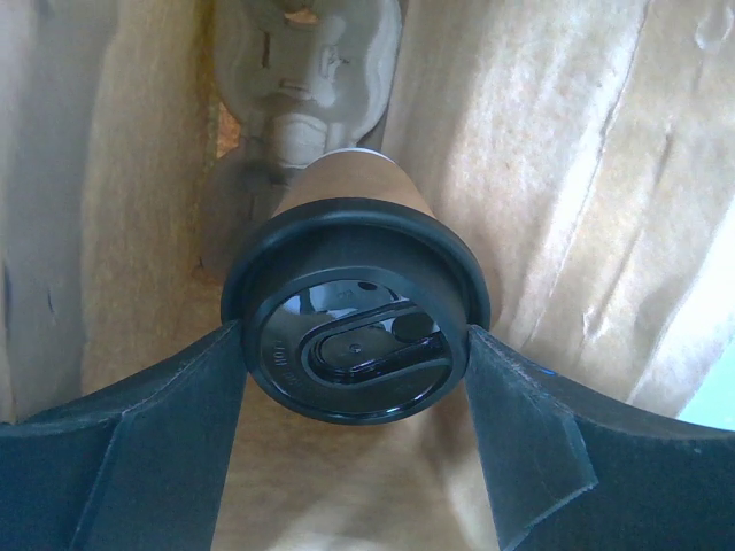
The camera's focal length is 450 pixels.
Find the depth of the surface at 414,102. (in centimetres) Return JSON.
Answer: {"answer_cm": 20.3}
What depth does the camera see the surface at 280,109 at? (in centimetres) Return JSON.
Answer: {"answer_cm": 19.9}
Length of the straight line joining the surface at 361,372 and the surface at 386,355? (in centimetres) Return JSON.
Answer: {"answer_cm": 2.4}
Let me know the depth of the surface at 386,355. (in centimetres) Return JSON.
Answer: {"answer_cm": 11.1}
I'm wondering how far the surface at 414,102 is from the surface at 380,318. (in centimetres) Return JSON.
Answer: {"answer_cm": 12.1}
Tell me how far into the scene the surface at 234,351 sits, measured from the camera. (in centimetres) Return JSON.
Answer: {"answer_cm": 12.5}
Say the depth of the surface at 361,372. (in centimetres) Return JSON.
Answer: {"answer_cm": 13.3}
